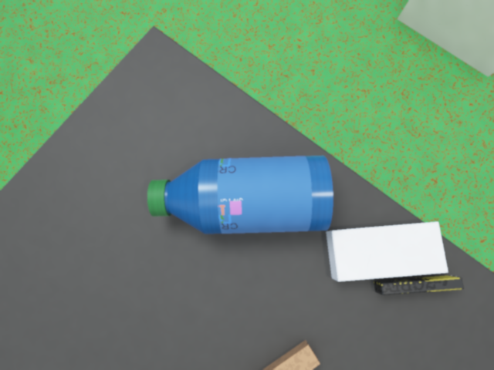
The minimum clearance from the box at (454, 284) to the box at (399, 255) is 0.2 inches.
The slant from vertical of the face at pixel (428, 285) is 89°.
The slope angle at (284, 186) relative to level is 2°.
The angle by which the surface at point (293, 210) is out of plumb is 57°.
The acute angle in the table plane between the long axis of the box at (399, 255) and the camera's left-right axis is 5°.
